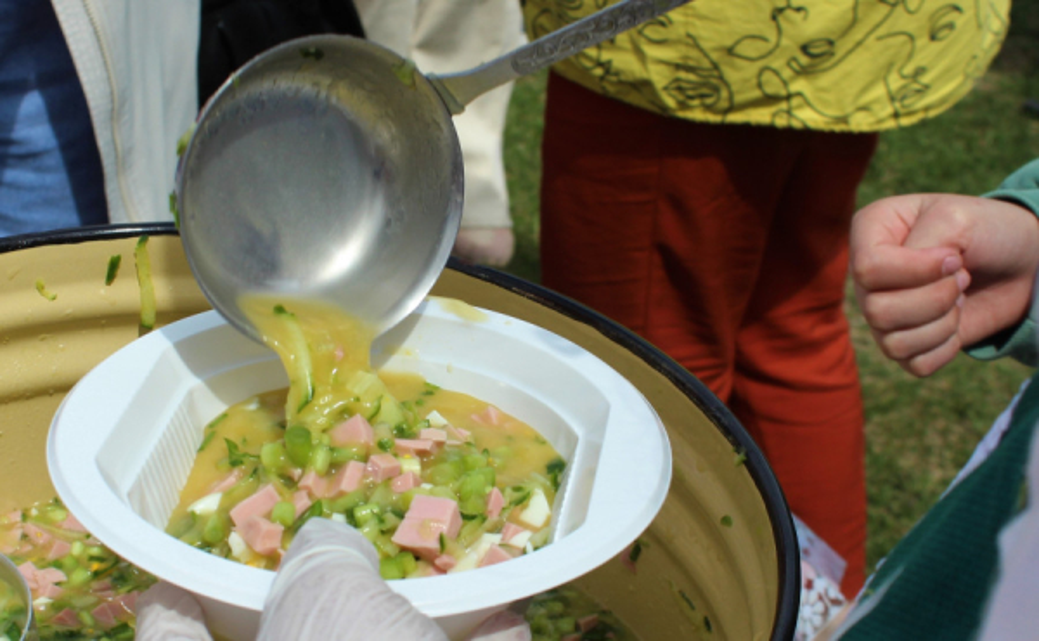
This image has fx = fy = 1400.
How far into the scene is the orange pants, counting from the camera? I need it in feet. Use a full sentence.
The depth at the orange pants is 4.5 ft.

